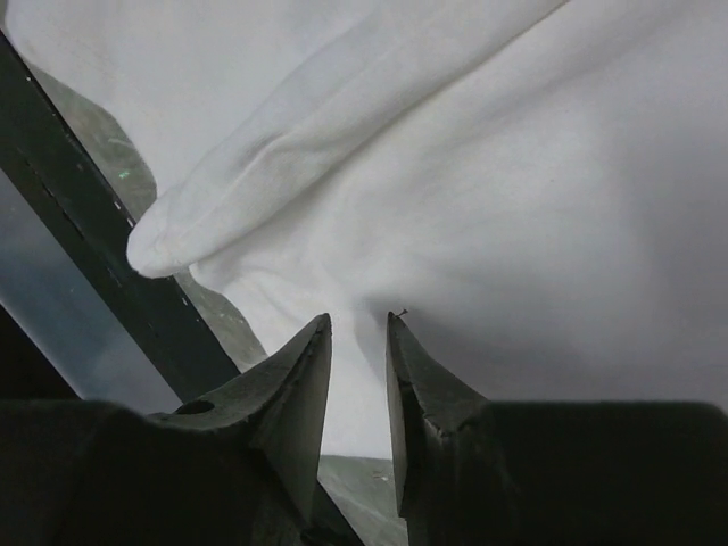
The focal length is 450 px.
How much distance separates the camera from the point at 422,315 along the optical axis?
15.0 cm

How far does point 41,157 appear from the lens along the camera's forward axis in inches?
10.40

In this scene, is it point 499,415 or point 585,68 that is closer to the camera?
point 499,415

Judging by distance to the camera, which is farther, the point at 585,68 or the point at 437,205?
the point at 437,205

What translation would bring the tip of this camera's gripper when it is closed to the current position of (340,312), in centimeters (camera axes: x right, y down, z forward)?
(-0.7, -0.3, 2.0)

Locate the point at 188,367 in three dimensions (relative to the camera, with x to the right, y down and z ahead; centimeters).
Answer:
(-12.7, 6.7, 30.6)

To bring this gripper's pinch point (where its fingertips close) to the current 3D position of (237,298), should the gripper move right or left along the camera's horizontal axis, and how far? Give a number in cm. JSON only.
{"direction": "left", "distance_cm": 5.3}

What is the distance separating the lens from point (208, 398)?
0.269 feet

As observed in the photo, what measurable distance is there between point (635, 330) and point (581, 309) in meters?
0.013

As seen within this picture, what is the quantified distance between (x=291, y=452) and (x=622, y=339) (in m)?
0.087

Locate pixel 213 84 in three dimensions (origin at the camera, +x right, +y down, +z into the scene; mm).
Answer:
(-55, -64, 152)

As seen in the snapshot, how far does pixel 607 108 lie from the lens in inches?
3.57

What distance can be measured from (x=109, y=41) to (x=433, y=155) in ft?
0.473

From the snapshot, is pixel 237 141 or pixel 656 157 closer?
pixel 656 157

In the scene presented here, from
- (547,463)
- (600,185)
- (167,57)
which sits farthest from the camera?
(167,57)

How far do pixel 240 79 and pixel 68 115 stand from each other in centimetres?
14.0

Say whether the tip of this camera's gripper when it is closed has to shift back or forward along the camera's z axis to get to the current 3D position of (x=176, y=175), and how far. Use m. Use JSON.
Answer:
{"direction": "forward", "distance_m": 0.041}

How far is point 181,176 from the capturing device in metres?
0.187

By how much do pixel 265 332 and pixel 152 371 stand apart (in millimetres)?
211

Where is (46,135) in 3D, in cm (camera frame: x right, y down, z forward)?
(-18.3, -7.5, 24.7)

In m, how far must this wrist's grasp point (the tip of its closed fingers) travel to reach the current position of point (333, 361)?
0.043

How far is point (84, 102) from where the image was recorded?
210mm

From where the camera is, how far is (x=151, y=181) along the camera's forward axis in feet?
0.695

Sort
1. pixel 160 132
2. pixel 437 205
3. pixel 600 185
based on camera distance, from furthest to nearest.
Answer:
1. pixel 160 132
2. pixel 437 205
3. pixel 600 185

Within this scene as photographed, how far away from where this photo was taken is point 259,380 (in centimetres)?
9.1

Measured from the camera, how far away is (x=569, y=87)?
3.62 inches

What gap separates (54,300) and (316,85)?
42.7 centimetres
